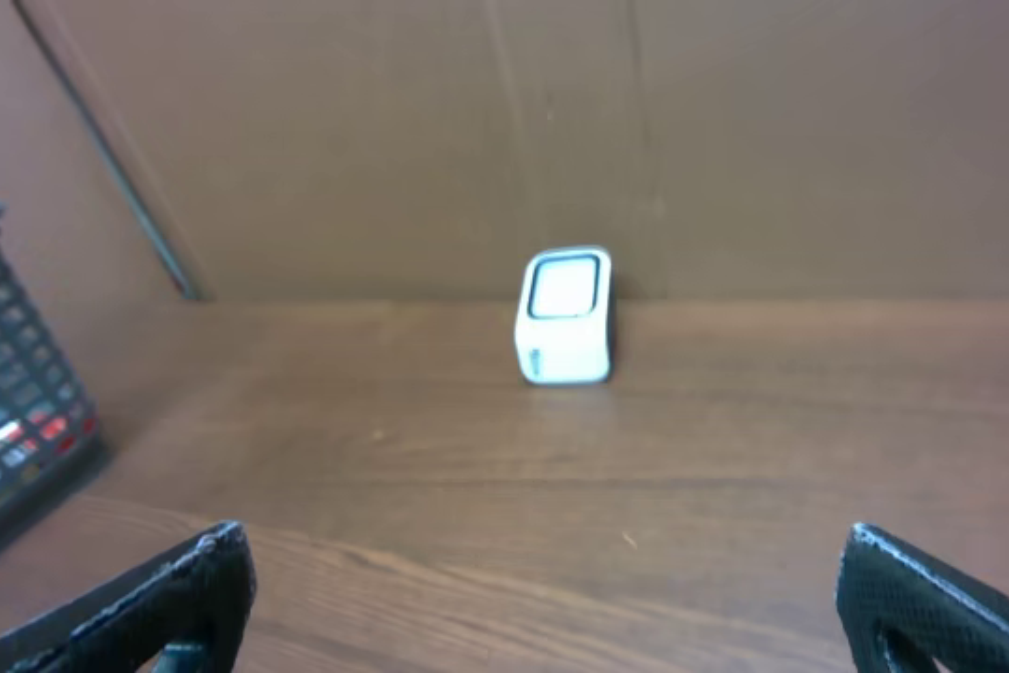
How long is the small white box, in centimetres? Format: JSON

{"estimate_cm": 14.5}

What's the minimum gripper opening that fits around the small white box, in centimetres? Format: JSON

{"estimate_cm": 9.4}

